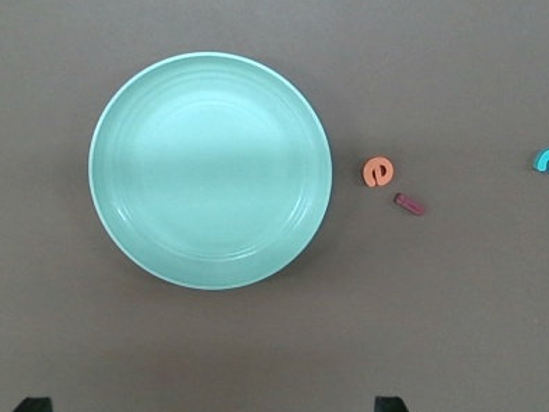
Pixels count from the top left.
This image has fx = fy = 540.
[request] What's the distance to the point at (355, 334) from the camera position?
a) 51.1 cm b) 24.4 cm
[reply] a
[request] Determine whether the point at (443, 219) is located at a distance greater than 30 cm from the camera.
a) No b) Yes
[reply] b
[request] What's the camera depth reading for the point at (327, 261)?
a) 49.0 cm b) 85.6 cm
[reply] a
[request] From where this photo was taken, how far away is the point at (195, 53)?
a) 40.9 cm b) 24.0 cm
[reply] a
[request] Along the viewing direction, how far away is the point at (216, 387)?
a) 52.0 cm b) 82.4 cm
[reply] a
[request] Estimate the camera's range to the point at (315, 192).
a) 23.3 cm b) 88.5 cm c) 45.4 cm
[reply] c
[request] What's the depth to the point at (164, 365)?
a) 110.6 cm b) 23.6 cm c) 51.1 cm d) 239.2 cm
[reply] c
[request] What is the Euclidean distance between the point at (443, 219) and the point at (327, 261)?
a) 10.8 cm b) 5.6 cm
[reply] a
